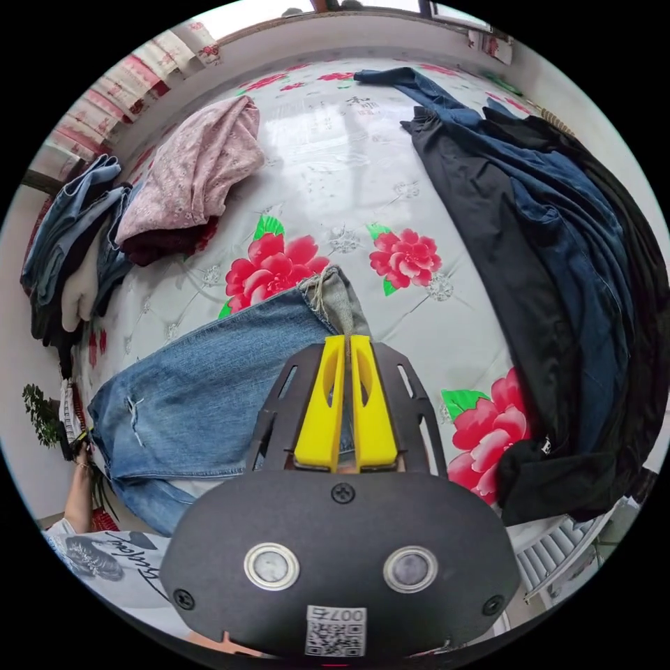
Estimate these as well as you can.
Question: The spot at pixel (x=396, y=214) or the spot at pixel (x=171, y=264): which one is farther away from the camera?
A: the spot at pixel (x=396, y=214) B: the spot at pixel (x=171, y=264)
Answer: B

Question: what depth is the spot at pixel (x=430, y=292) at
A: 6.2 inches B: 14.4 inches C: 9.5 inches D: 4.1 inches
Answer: C

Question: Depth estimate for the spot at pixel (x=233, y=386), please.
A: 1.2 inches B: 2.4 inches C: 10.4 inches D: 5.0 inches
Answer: C

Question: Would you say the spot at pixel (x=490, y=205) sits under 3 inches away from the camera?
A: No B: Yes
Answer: A

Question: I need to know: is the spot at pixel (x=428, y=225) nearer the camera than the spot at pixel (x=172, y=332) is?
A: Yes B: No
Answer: A

